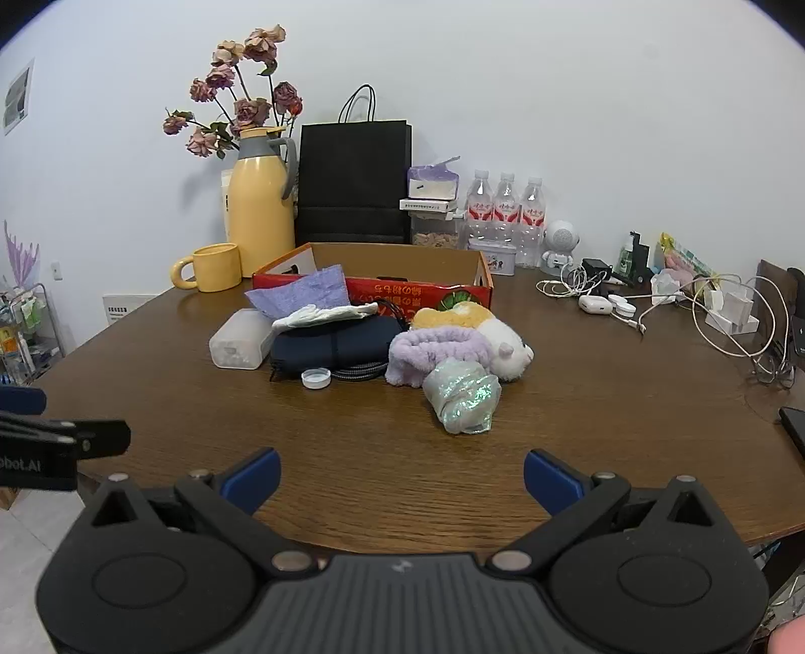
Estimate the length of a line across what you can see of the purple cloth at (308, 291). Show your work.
Physical size ≈ 12.0 cm
Opposite edges: (251, 304), (345, 284)
Size in pixels = √((345 - 251)² + (304 - 284)²) = 96 px
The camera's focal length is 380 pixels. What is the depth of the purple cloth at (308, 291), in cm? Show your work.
Distance from the camera = focal length · physical size / size in pixels = 380 · 12.0 / 96 = 47.5 cm
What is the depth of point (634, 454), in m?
0.293
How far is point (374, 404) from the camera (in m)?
0.352
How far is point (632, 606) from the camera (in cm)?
3.9
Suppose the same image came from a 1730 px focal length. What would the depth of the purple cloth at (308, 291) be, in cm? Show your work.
Distance from the camera = focal length · physical size / size in pixels = 1730 · 12.0 / 96 = 216.2 cm
